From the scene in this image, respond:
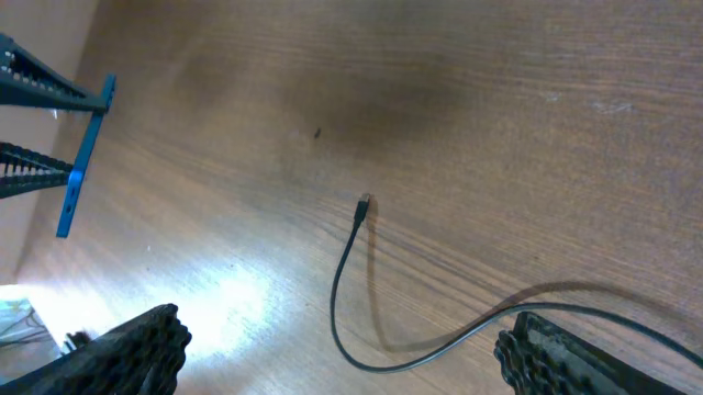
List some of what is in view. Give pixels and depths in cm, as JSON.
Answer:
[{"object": "charger", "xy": [333, 311], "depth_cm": 33.6}]

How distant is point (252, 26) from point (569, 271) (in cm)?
45.7

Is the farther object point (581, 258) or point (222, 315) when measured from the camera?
point (222, 315)

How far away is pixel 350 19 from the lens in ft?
1.260

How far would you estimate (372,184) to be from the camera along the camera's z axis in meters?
0.335

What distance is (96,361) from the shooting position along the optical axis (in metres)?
0.064

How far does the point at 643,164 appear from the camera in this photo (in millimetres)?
231

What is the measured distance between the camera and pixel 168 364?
0.088 m

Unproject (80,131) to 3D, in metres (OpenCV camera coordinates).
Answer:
(-0.537, -0.132, 0.708)

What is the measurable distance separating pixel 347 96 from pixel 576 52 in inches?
7.89

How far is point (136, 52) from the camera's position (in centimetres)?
64.2

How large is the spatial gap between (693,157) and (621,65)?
0.251 feet

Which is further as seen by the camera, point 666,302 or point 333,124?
point 333,124

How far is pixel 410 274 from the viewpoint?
30.2 cm

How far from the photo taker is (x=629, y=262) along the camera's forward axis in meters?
0.226

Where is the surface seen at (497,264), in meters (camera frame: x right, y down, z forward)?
(0.112, 0.051, 0.268)

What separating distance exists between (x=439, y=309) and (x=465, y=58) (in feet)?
0.700
